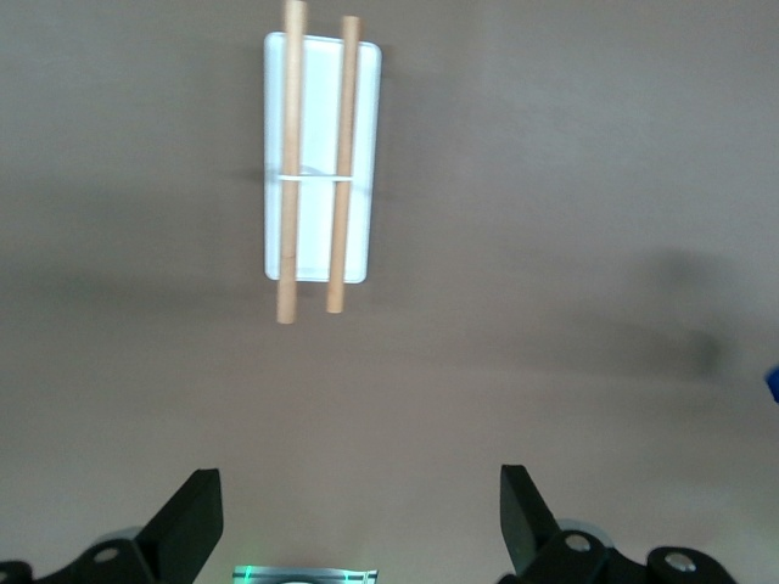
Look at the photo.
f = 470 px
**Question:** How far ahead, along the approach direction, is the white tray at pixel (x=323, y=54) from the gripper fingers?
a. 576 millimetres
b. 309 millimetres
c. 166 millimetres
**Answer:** b

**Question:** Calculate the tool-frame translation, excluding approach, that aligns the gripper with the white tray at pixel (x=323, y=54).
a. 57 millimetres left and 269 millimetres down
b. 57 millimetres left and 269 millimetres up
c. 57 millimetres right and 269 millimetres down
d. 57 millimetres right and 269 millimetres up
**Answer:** b

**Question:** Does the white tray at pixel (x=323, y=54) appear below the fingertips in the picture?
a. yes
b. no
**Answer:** b

